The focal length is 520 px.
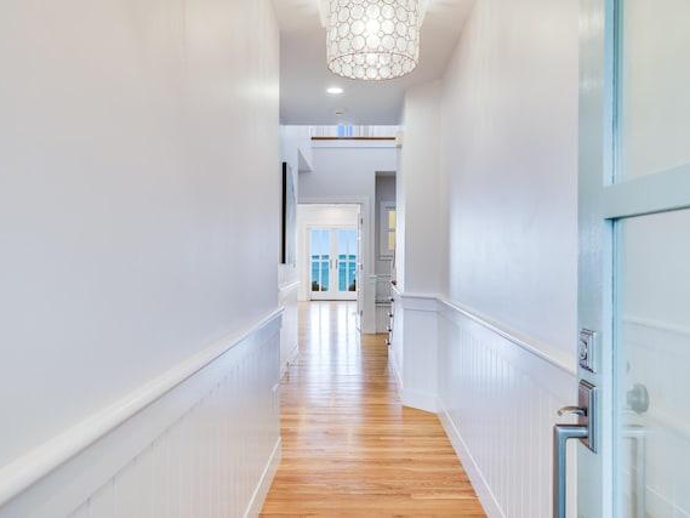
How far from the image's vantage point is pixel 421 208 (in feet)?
13.1

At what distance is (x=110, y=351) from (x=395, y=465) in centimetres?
226

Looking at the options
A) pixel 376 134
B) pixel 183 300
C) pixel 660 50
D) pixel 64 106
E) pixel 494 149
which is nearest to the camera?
pixel 660 50

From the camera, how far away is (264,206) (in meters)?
2.56

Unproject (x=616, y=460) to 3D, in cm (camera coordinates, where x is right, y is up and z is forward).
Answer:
(40, -29, 75)

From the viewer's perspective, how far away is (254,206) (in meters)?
2.28

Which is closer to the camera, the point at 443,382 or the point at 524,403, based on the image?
the point at 524,403

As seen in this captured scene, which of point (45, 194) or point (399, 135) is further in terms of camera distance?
point (399, 135)

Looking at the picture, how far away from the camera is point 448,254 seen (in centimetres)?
360

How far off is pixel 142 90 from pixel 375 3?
1535 mm

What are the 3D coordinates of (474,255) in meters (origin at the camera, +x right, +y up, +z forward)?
(0.69, 0.02, 2.72)

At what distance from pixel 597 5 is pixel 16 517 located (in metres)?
1.08

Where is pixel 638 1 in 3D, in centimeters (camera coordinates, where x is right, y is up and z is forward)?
(40, 35, 70)

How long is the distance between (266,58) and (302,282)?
36.2 ft

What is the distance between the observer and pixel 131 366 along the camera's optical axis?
1039 mm

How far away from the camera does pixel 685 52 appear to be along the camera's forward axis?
60 cm

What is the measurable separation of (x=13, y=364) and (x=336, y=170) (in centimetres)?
718

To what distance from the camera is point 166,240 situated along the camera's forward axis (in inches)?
48.6

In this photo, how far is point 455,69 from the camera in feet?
10.8

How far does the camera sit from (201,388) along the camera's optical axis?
58.0 inches

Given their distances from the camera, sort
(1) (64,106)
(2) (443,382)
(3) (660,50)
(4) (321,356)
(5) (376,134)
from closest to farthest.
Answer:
(3) (660,50), (1) (64,106), (2) (443,382), (4) (321,356), (5) (376,134)

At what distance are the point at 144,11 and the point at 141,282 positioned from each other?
0.57 m

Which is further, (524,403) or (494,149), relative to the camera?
(494,149)
